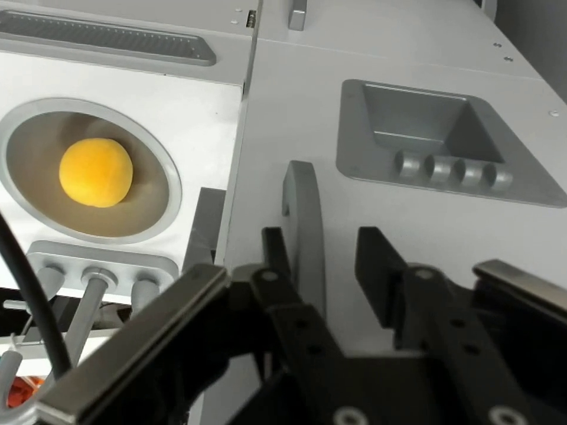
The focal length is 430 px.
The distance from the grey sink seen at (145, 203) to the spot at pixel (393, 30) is 29 centimeters.
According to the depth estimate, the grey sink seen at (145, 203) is 40 centimeters from the camera.
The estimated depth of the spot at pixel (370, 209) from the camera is 23 centimeters.
